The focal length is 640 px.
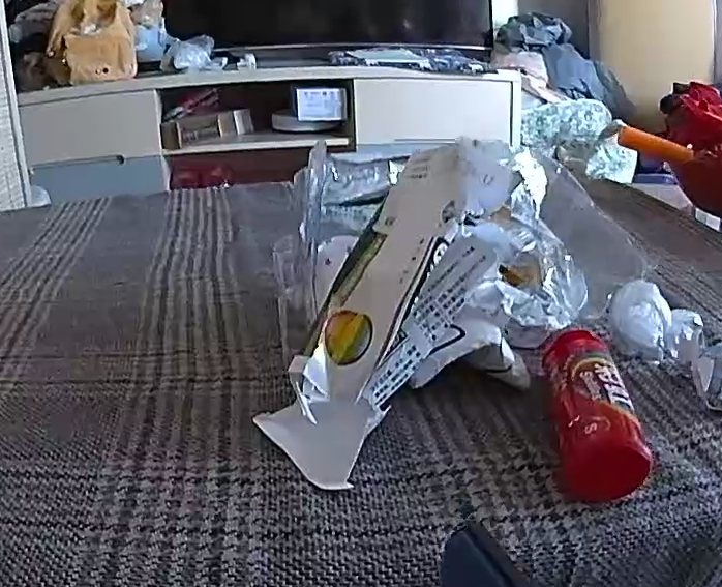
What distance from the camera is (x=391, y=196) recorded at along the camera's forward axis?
0.28 metres

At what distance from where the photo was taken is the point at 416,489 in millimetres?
230

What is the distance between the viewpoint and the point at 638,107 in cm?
191.1

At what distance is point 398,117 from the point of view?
1.66m

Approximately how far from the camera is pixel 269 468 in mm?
235

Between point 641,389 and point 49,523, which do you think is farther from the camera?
point 641,389

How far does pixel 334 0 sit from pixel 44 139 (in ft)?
3.26

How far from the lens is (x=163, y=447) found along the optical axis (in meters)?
0.24

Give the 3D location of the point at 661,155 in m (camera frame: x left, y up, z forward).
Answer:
(-0.346, 0.156, 0.654)

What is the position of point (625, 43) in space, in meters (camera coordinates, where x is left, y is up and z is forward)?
(-0.917, 0.813, 1.881)

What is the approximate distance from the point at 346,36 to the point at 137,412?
1.88m

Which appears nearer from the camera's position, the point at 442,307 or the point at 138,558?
the point at 138,558

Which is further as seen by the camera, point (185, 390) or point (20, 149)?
point (20, 149)

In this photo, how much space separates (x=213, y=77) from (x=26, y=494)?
1.52 metres

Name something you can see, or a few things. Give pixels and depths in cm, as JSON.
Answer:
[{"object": "red candy tube", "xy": [594, 429], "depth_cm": 22.6}, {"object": "long white snack wrapper", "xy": [374, 318], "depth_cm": 24.7}, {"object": "white plastic wad", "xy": [640, 315], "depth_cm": 31.1}]

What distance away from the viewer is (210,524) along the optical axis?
0.672ft

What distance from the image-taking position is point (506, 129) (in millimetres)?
1745

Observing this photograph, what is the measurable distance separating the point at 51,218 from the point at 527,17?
1887 mm
